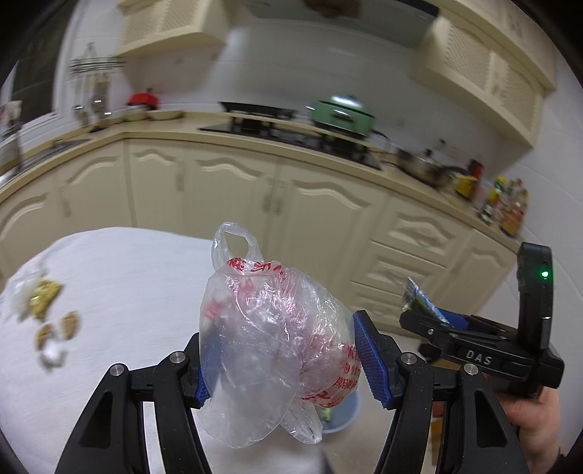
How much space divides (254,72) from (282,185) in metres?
0.851

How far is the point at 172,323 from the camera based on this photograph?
260 mm

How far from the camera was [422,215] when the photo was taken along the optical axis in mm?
874

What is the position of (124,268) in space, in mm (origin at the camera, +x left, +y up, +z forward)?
(276, -23, 310)

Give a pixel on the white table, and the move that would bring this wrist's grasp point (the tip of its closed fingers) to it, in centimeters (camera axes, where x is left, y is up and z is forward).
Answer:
(128, 292), offset (24.0, -2.1, 14.6)

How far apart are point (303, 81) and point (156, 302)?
1359mm

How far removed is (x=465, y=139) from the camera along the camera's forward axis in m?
1.069

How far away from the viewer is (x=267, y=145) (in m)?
0.826

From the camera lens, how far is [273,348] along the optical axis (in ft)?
0.275

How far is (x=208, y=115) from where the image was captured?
49.09 inches

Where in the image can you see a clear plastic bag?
(270, 346)

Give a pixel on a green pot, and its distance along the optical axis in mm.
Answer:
(343,113), 791 mm

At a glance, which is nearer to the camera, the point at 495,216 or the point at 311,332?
the point at 311,332

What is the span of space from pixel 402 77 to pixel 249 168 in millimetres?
1045

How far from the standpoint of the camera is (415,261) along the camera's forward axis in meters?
1.008

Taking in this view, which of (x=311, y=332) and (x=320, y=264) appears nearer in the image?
(x=311, y=332)

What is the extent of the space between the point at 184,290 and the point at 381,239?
86.4cm

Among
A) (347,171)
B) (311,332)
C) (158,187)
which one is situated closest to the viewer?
(311,332)

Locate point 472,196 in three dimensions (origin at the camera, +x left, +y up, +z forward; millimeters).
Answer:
(-1014, 324, 1035)

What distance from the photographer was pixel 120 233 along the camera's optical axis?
374 mm

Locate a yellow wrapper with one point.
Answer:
[44, 299]
